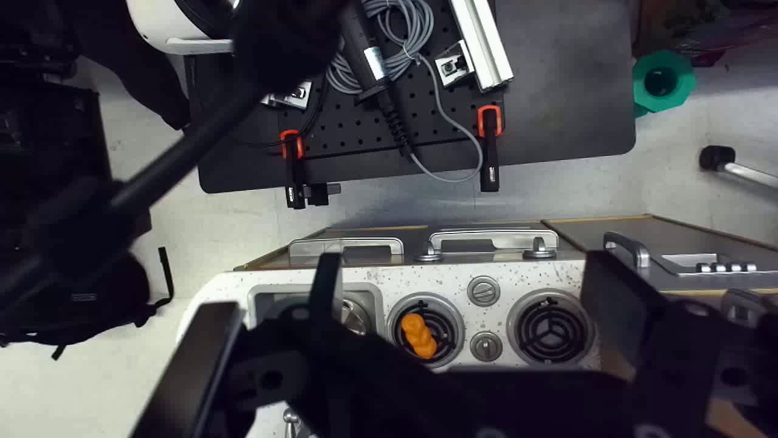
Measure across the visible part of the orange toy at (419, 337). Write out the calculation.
Physical size ≈ 7.8 cm
Opposite edges: (406, 315), (431, 356)
Size in pixels = √((431 − 406)² + (356 − 315)²) = 48 px
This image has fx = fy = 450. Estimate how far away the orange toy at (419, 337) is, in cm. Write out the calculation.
Depth = focal length × physical size / size in pixels = 450 × 7.8 / 48 = 73.1 cm
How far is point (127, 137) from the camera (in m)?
1.455
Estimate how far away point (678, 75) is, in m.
1.075
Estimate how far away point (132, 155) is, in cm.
146.2
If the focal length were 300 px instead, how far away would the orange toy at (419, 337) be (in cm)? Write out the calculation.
Depth = focal length × physical size / size in pixels = 300 × 7.8 / 48 = 48.8 cm
